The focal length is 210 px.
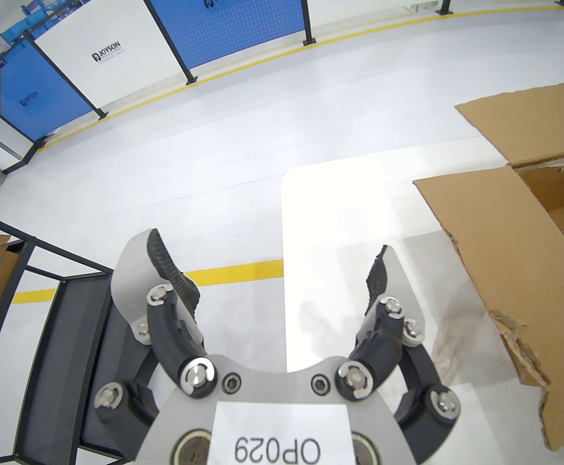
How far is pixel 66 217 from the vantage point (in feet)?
5.776

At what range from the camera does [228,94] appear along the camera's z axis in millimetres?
2022

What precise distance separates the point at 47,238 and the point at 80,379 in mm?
1685

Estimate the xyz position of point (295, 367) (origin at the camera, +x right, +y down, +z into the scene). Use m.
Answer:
(0.034, 0.194, 0.312)

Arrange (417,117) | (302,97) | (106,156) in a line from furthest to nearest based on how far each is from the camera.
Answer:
1. (106,156)
2. (302,97)
3. (417,117)

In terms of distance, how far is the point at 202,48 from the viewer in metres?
2.161

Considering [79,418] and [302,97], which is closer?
[79,418]

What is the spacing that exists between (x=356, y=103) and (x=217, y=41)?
1.738 meters

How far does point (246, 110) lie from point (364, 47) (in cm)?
127.9

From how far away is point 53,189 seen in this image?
2.064 m

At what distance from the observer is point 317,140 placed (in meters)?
1.440

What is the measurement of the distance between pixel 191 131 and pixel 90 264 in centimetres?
149.7

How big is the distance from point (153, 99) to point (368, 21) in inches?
99.59

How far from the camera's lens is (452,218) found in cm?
18.9

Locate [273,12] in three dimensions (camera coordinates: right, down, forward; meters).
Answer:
(0.000, -2.226, 1.938)

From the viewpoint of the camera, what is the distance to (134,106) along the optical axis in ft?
8.168

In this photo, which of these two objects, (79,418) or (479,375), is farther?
(79,418)

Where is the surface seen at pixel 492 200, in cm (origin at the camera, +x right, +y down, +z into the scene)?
(21.5, -3.6, 19.3)

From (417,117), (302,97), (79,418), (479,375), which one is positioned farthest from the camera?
(302,97)

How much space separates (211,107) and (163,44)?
0.995 meters

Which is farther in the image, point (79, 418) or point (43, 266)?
point (43, 266)

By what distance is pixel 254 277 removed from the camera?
1106mm

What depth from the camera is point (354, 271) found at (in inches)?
14.14
